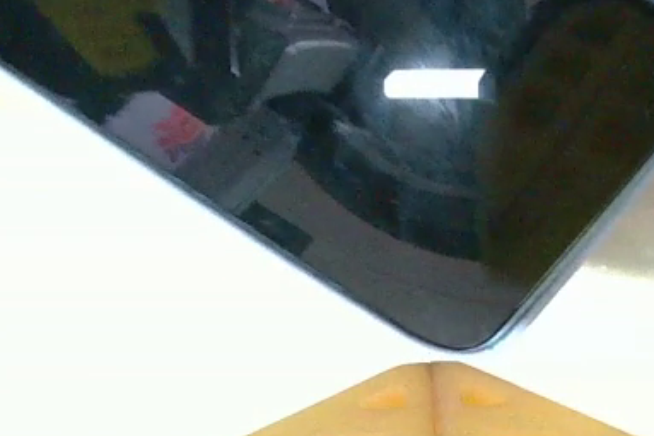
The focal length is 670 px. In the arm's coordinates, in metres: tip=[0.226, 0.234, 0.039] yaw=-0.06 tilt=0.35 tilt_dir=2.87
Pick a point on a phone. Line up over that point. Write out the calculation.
Phone: at (373, 40)
Going straight down, the gripper lands at: (483, 292)
Error right in the picture: about -0.018 m
Error up in the picture: about 0.044 m
Picture right, in the arm's axes = (cos(yaw), sin(yaw)) = (cos(-0.06), sin(-0.06)) = (0.998, -0.060)
Picture up, in the arm's axes = (-sin(yaw), cos(yaw)) = (0.060, 0.998)
Move = error right * picture right + error up * picture up = -0.018 * (0.998, -0.060) + 0.044 * (0.060, 0.998) = (-0.015, 0.045) m
New position = tip + move = (0.226, 0.234) + (-0.015, 0.045) = (0.211, 0.279) m
Distance to move = sqrt((-0.015)^2 + 0.045^2) = 0.047 m
Lined up before the move (within 0.02 m)? 0.047 >= 0.02, so no
